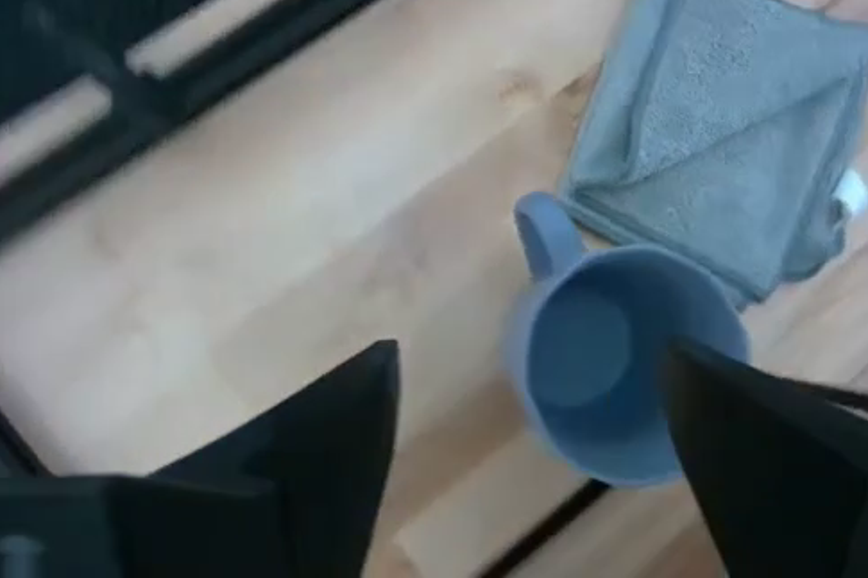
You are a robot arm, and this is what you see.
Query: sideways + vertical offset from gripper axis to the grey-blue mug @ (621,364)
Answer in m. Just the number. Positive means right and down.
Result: (0.067, 0.099)
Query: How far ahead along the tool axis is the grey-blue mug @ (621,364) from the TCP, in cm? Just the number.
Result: 17.1
